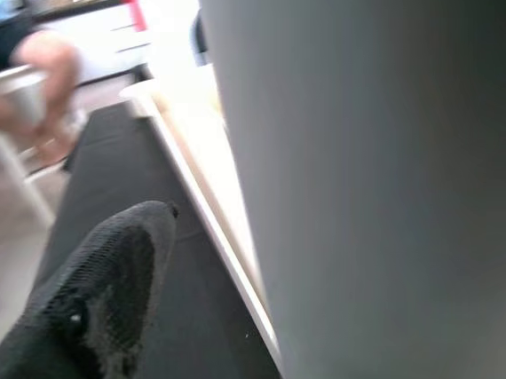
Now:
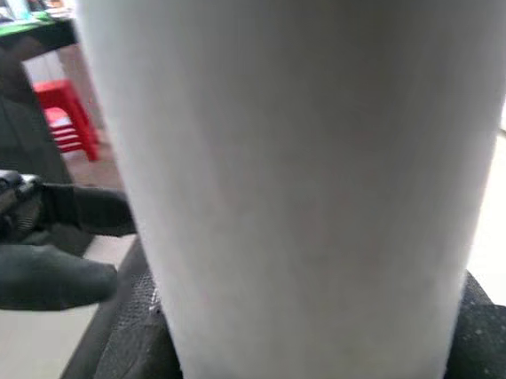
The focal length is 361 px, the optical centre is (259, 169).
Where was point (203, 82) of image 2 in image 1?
out of view
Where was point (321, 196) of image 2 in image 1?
out of view
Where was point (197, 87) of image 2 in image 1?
out of view
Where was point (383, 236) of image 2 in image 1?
out of view
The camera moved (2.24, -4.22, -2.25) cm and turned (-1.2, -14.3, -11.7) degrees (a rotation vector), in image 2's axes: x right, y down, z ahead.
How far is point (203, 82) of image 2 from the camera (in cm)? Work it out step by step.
In image 1: out of view, so can't triangulate
Estimated depth ≈ 3.9 cm
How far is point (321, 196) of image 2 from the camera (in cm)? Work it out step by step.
In image 1: out of view, so can't triangulate
Estimated depth ≈ 4.3 cm
